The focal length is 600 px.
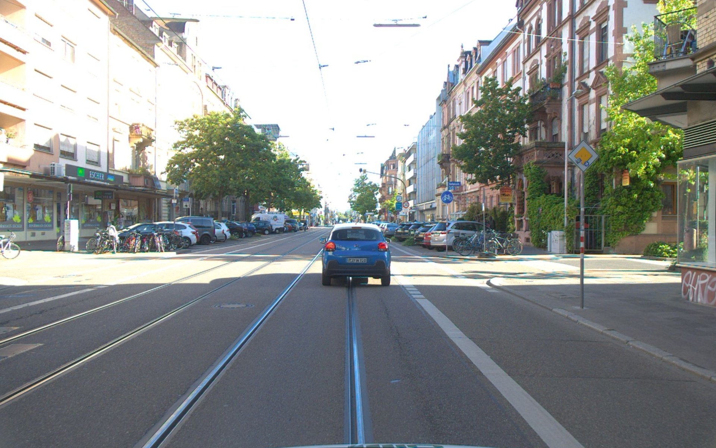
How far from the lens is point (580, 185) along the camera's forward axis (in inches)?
1314

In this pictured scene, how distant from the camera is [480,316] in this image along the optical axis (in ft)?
33.1

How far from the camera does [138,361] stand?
6.63 m

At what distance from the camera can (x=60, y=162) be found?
35.9 meters

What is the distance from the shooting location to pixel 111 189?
39217mm

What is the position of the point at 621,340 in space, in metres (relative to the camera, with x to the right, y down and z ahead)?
(3.52, 1.57, 8.24)

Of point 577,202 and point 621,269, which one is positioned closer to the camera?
point 621,269

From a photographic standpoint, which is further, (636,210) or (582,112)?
(582,112)

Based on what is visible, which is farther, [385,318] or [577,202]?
[577,202]

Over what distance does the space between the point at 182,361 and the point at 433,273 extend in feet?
40.9

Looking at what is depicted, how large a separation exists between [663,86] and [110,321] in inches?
456

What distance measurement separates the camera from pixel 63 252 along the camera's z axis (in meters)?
27.8

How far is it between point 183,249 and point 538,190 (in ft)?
64.2

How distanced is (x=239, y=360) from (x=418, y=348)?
2143mm

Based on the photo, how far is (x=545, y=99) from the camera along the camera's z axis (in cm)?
3559

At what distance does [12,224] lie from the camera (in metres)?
30.2

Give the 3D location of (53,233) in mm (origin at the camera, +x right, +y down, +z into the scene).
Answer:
(-17818, 737, 34595)

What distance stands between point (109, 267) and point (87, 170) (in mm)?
17072

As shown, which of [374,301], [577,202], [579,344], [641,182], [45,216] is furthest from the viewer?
[45,216]

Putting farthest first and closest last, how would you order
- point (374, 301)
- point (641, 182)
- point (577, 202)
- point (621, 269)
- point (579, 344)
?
1. point (577, 202)
2. point (641, 182)
3. point (621, 269)
4. point (374, 301)
5. point (579, 344)

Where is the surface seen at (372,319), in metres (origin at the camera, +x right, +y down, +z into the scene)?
(0.13, 1.51, 9.65)

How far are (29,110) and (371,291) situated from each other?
25848 millimetres

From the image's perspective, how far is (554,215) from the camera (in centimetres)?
3045
